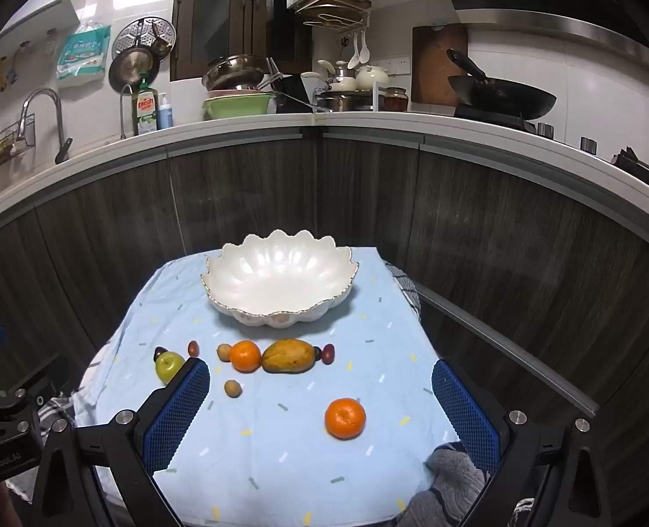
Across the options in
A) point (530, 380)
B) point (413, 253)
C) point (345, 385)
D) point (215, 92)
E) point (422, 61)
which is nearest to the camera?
point (345, 385)

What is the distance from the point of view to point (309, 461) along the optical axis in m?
0.239

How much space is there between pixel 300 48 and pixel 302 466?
1.704 metres

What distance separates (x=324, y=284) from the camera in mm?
537

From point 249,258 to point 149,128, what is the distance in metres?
0.777

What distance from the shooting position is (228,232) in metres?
0.758

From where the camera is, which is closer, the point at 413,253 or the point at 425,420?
the point at 425,420

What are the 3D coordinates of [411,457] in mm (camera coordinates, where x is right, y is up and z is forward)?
(100, -216, 236)

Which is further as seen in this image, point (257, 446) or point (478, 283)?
point (478, 283)

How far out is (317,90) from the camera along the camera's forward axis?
3.859 ft

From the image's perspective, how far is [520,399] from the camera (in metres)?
0.432

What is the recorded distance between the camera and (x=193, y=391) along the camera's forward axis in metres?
0.086

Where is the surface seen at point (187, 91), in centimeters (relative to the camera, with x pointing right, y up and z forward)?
(-58.6, 76.2, 89.3)

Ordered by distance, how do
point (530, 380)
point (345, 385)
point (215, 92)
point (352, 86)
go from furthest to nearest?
point (352, 86) > point (215, 92) > point (530, 380) > point (345, 385)

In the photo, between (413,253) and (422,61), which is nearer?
(413,253)

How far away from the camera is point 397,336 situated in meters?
0.414

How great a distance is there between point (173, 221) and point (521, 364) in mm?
905

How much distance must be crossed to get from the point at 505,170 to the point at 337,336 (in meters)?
0.411

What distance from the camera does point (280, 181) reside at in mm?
790

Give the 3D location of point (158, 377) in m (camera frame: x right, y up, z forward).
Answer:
(-0.233, -0.156, 0.304)

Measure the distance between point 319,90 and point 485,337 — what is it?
4.226 ft

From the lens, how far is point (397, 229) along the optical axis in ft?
2.107

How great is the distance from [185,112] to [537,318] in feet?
4.488
